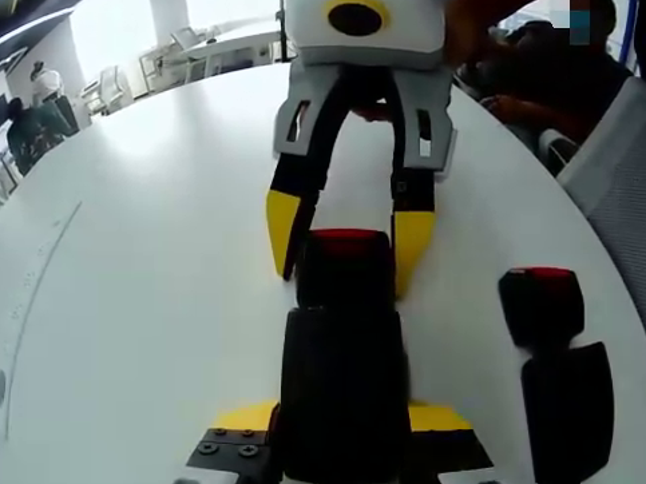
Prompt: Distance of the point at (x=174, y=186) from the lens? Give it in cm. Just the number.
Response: 24.5

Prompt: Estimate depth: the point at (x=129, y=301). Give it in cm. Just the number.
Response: 16.3

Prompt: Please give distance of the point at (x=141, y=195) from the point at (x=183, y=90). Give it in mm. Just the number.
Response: 410

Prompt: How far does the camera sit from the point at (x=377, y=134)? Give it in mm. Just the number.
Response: 280

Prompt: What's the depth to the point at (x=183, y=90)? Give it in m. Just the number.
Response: 0.506

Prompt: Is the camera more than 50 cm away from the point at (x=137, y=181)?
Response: nope

